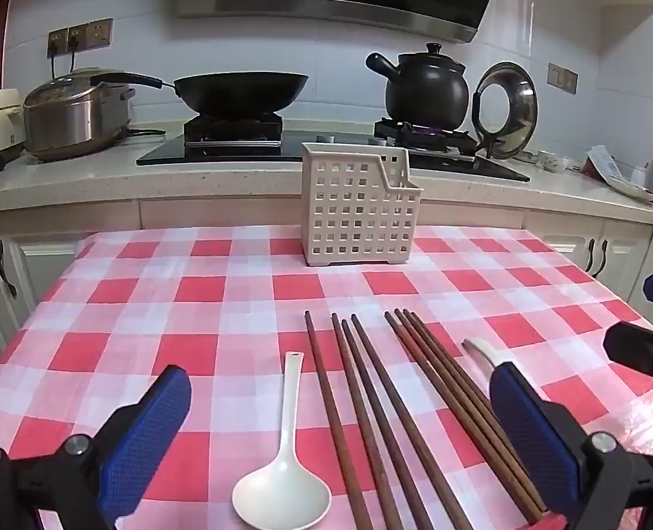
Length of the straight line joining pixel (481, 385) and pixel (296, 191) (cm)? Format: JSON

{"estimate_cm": 39.2}

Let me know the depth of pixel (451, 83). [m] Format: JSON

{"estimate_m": 0.730}

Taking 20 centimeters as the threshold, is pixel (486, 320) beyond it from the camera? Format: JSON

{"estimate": true}

